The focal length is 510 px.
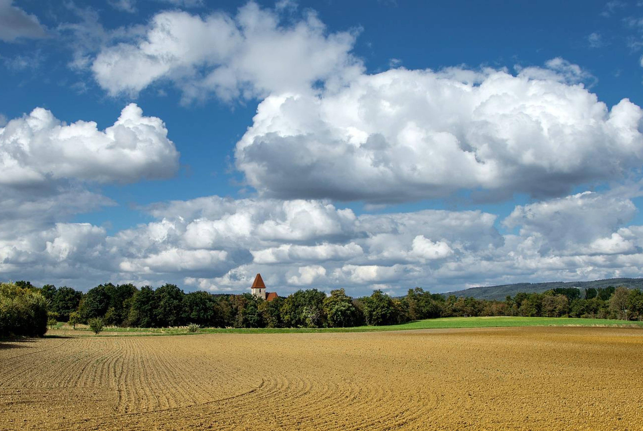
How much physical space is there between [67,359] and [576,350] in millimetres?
41108

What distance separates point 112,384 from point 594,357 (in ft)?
110

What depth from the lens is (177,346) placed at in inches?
2195

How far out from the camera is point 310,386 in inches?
949

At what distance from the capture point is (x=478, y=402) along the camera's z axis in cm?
1992

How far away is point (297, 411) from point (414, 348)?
3194 cm

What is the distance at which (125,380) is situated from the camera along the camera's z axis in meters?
26.0

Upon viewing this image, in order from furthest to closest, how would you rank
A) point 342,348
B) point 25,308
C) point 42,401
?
point 25,308, point 342,348, point 42,401

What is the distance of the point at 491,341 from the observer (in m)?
57.0

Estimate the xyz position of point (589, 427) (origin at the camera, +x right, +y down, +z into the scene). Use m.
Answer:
(8.35, 6.62, 15.94)

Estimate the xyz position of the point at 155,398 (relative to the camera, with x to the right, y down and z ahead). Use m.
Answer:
(-6.63, 7.33, 20.47)

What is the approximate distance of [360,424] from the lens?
1603 centimetres

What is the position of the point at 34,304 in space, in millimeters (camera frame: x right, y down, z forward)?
(-37129, 11568, 66062)

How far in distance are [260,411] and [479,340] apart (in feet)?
153

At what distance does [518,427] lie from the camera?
16.0 metres

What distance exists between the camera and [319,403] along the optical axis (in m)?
19.6

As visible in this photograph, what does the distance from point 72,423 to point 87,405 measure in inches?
129

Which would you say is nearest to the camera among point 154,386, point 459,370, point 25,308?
point 154,386

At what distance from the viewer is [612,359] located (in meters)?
36.7

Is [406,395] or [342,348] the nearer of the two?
[406,395]

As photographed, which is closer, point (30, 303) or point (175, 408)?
point (175, 408)

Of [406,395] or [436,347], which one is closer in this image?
[406,395]

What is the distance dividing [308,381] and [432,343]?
32334mm
